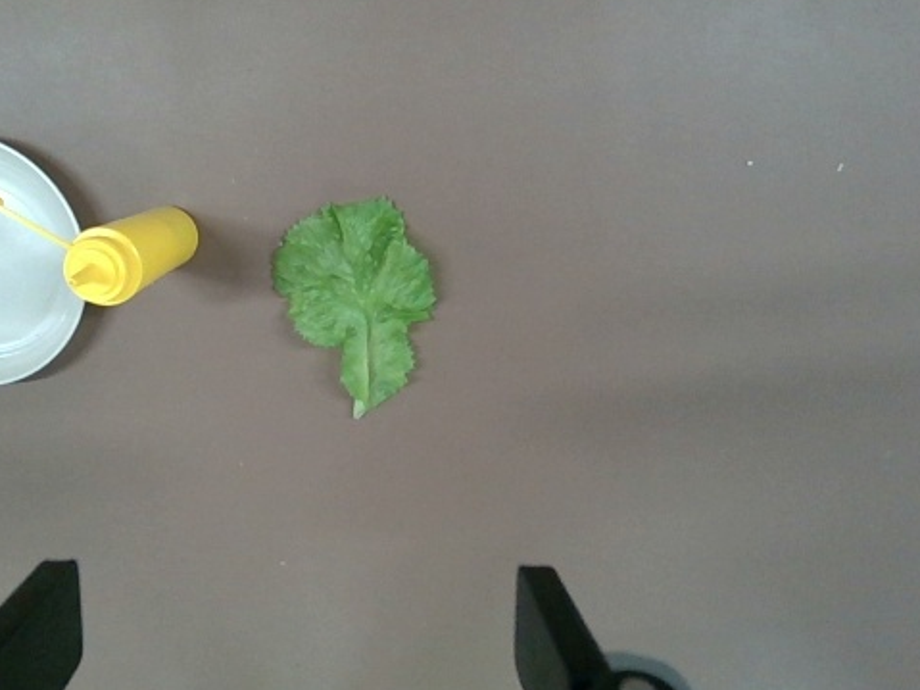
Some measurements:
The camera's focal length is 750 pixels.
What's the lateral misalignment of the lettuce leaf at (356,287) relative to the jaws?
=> Right by 0.016 metres
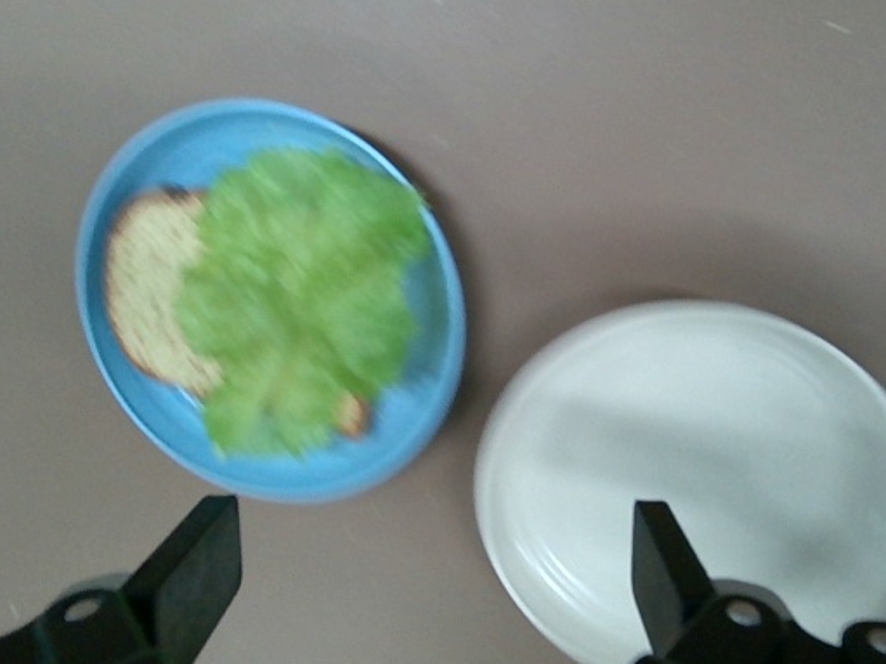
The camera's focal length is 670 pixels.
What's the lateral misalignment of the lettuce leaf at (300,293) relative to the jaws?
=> Left by 0.072 metres
